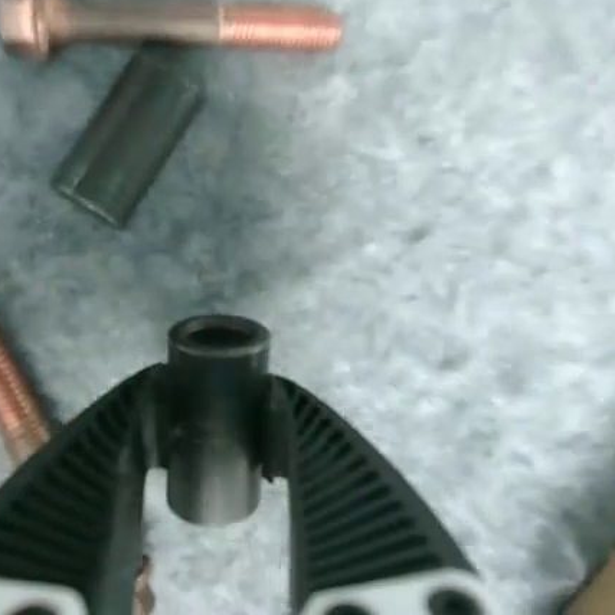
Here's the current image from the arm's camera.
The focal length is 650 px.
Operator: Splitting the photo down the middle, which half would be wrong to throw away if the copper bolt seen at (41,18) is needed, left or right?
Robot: Left
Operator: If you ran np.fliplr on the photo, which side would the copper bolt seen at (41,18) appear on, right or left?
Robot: Right
